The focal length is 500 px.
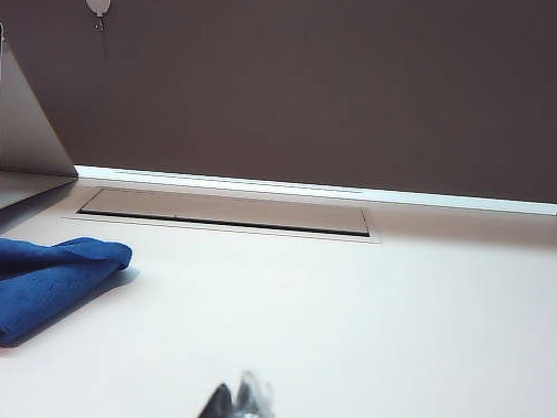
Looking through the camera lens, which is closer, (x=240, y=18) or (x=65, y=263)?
(x=65, y=263)

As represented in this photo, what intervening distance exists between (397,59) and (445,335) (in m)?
0.39

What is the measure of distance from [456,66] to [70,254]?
0.54 meters

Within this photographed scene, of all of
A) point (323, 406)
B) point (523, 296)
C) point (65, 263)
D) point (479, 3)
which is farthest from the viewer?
point (479, 3)

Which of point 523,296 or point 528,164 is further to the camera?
point 528,164

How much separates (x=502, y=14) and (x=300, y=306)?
47.3cm

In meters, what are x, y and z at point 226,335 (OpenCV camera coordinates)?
(-0.043, 0.106, 0.424)

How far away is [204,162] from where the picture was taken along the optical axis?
0.74 metres

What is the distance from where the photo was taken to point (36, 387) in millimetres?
354

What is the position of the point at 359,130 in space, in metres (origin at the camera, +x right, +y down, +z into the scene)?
(0.116, -0.113, 0.717)

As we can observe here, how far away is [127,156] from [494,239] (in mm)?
527

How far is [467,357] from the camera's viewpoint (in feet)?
1.38

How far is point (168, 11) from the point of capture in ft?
2.17

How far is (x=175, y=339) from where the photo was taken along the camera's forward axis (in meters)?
0.41

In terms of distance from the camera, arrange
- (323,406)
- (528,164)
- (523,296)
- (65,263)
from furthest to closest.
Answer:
(528,164) > (523,296) > (65,263) > (323,406)

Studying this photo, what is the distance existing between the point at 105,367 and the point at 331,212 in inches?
15.80

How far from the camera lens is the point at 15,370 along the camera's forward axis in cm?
36.8

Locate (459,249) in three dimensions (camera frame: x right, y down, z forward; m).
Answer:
(0.224, 0.050, 0.621)

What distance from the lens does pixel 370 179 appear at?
0.74 metres

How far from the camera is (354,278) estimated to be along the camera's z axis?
1.743ft

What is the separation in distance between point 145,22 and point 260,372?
0.50 metres

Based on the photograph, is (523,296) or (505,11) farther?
(505,11)

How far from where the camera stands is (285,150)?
2.399ft
